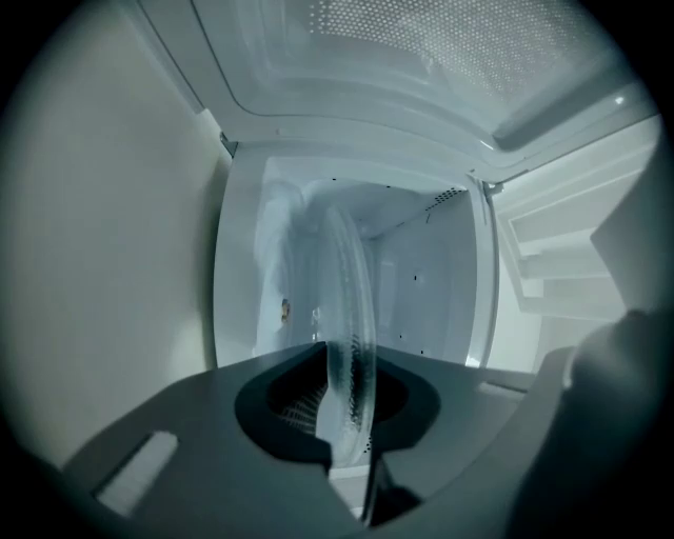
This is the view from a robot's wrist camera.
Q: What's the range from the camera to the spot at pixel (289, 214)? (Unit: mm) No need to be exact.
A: 196 mm
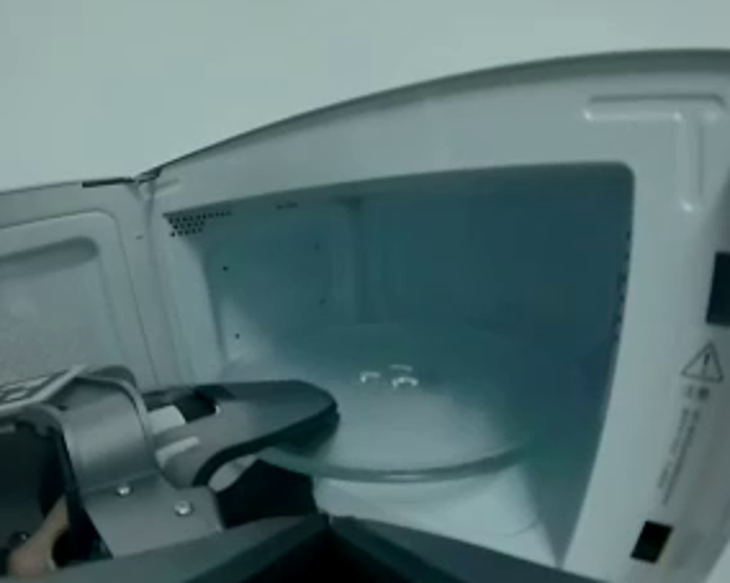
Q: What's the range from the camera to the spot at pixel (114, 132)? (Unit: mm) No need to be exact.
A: 427 mm
